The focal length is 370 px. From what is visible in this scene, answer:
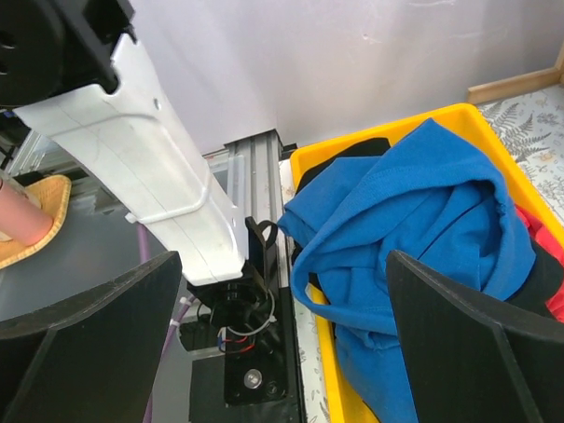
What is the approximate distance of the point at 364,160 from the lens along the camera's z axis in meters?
0.324

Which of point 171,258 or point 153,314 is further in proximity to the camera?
point 171,258

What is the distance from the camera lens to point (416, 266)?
121mm

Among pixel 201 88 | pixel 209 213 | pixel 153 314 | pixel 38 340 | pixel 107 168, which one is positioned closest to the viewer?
pixel 38 340

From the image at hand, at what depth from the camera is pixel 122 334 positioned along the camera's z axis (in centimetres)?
9.7

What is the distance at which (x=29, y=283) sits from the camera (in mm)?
597

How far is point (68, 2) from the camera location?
151 millimetres

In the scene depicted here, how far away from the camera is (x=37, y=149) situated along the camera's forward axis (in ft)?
2.632

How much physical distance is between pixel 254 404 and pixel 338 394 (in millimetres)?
118

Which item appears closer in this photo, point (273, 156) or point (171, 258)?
point (171, 258)

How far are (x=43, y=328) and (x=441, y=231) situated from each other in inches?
10.57

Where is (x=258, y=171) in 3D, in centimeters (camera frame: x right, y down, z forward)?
(-3.8, -6.4, 59.8)

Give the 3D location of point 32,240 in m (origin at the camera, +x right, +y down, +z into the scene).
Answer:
(-0.423, 0.050, 0.617)

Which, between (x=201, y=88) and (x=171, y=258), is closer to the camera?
(x=171, y=258)

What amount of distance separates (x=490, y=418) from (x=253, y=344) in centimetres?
36.6

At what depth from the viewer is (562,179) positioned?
43.5cm

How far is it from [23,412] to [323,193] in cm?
28.5

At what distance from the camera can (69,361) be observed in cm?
7.4

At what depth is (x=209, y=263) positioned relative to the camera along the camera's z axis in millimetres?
304

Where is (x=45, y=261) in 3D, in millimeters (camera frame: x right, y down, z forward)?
(-402, 85, 619)

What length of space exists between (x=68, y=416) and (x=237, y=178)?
0.538m

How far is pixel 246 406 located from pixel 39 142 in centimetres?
76.0

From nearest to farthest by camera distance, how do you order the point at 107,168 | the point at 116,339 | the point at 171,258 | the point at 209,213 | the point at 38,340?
the point at 38,340
the point at 116,339
the point at 171,258
the point at 107,168
the point at 209,213
